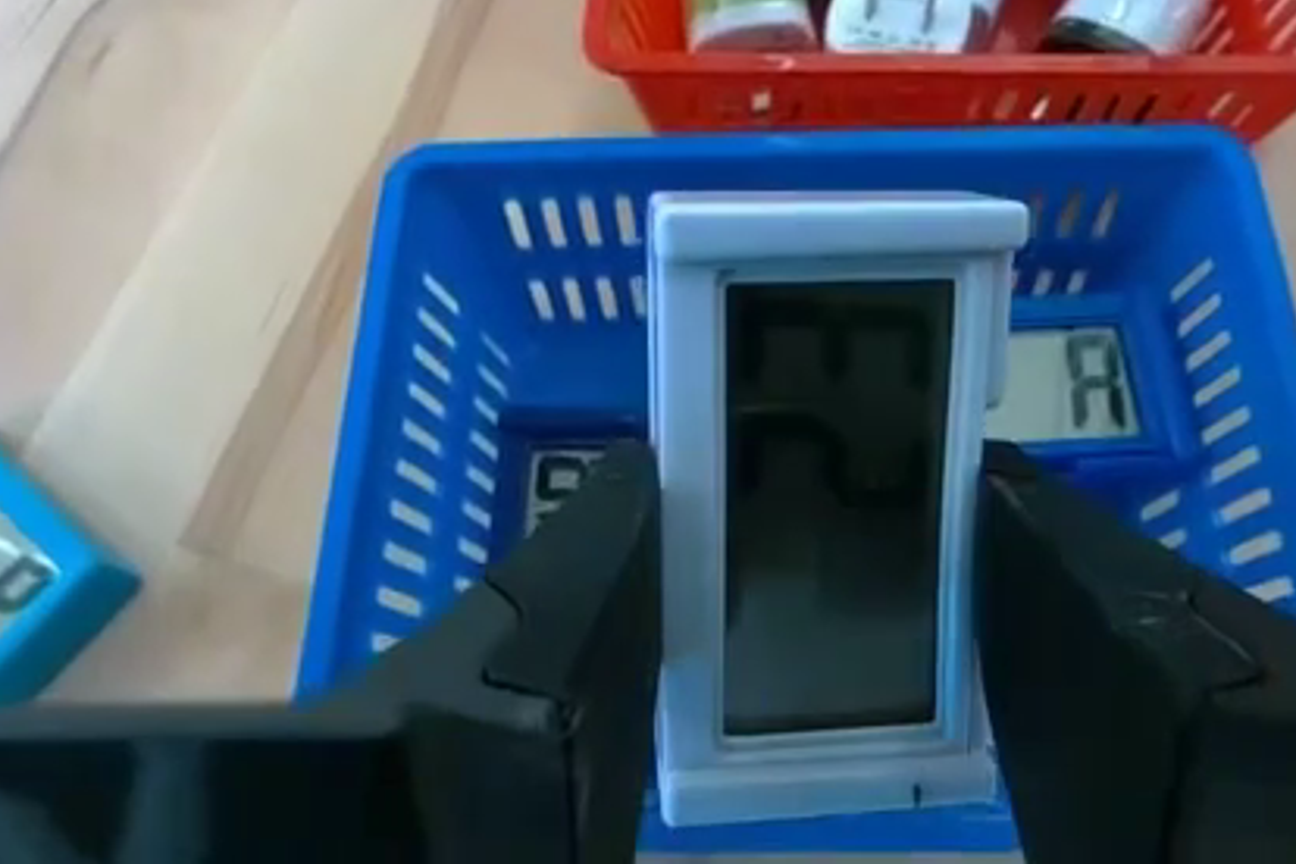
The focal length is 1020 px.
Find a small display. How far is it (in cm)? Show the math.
Position in the image: (1069, 392)
Edge pixels: (1060, 330), (1064, 440)
Span in pixels = √((1064 - 1060)² + (440 - 330)²) = 110 px
Physical span ≈ 2.1 cm
Distance = focal length · physical span / span in pixels = 1020 · 2.1 / 110 = 19.5 cm
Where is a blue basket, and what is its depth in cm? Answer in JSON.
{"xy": [505, 295], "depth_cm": 20.9}
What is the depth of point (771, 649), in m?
0.099
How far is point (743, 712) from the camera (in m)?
0.099
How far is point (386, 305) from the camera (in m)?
0.169
